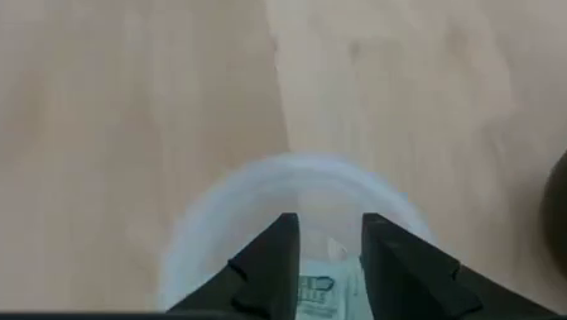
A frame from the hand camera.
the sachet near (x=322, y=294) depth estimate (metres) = 0.191
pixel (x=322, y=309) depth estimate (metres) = 0.189
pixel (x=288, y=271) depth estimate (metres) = 0.076
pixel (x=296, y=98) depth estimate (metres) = 0.244
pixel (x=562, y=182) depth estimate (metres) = 0.183
